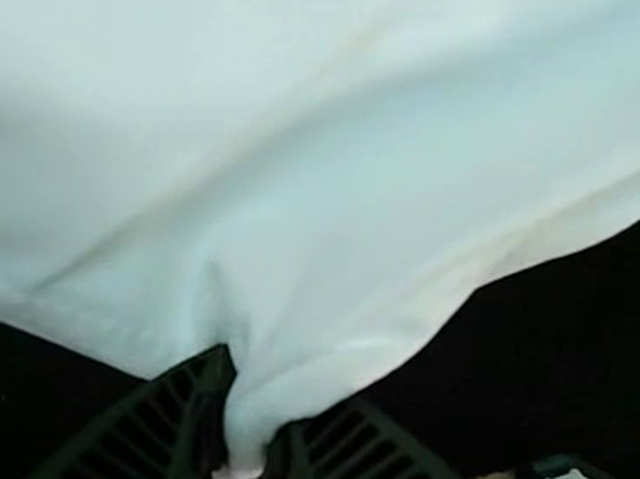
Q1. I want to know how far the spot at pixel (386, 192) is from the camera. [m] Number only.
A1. 0.140

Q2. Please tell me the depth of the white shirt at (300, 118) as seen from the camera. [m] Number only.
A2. 0.138

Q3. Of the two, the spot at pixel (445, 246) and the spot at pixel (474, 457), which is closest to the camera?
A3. spot at pixel (445, 246)

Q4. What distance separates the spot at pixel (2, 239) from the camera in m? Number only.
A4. 0.140

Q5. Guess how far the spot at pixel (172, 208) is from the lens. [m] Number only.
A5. 0.140

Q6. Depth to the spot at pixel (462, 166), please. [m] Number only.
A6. 0.140

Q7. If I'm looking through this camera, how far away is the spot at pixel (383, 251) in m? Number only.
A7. 0.141

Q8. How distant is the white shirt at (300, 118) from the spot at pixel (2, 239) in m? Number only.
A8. 0.057

